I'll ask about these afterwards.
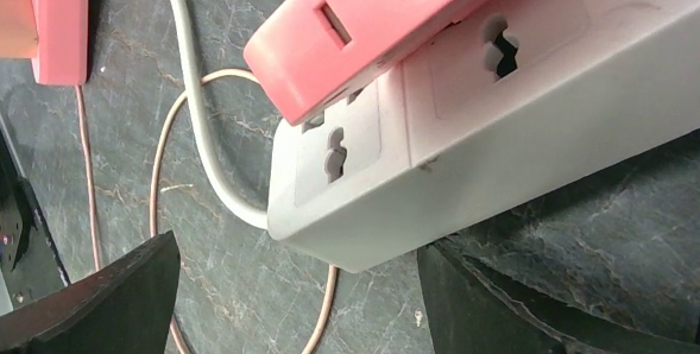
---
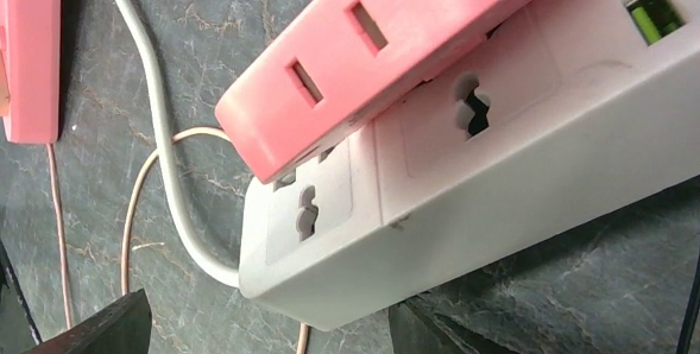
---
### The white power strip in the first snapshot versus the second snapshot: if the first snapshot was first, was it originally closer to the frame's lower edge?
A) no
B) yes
A) no

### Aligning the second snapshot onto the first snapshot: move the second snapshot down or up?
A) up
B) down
A) up

